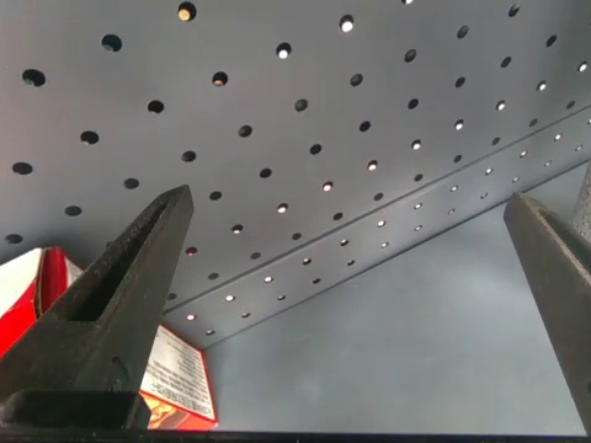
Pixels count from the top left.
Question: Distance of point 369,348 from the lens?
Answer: Around 24 cm.

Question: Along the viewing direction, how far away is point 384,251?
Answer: Around 26 cm.

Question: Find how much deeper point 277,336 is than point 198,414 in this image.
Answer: Around 4 cm.

